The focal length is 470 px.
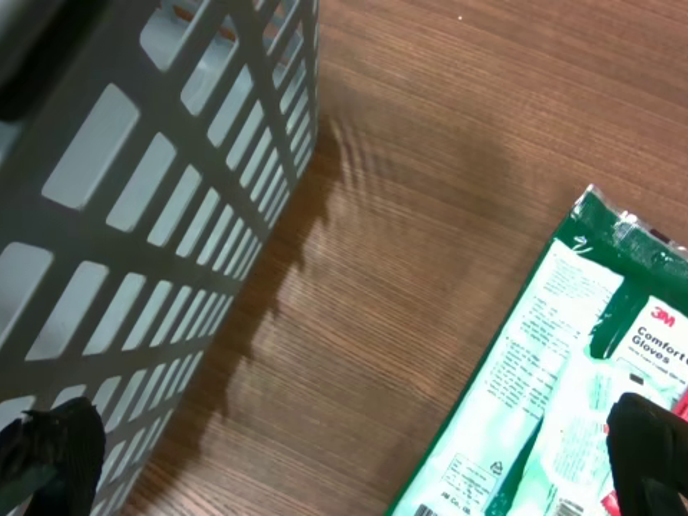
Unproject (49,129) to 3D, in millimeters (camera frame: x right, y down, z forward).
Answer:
(-60, -26, 98)

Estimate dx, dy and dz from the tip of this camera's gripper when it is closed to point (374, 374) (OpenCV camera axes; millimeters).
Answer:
(18, 46, 223)

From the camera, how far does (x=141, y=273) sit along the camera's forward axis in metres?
0.164

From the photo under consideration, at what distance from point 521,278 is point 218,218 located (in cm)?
21.3

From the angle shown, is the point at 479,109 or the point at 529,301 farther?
the point at 479,109

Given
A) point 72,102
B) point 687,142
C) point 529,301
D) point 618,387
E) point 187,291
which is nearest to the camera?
point 72,102

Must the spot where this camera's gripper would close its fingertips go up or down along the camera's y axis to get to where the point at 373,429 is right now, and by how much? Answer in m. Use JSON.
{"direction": "down", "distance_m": 0.081}

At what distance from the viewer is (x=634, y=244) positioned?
0.315m

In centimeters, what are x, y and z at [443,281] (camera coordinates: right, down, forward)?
(7.1, 1.7, 32.7)

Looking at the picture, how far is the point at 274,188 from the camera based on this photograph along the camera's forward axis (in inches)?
11.36

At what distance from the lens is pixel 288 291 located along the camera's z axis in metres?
0.333

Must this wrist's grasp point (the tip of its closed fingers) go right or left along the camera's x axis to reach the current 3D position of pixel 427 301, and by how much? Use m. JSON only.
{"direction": "right", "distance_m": 0.055}

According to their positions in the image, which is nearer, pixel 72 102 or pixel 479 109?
pixel 72 102

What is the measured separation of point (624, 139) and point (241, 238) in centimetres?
28.8

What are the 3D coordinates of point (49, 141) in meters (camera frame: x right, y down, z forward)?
(-0.061, -0.024, 0.100)

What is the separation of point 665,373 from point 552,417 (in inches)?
3.46

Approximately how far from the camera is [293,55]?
21.3 centimetres

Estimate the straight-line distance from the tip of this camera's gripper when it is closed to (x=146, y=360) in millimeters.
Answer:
154

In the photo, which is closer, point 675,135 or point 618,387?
point 618,387

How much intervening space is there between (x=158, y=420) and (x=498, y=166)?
11.24 inches

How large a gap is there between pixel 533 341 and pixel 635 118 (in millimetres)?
191

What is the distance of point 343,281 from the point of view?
0.331 metres

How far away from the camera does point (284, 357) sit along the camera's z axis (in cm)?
32.4

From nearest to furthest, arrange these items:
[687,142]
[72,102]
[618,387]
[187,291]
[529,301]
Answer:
[72,102], [187,291], [618,387], [529,301], [687,142]

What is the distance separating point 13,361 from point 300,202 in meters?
0.245

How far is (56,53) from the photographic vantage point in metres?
0.094

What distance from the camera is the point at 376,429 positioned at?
31.2 centimetres
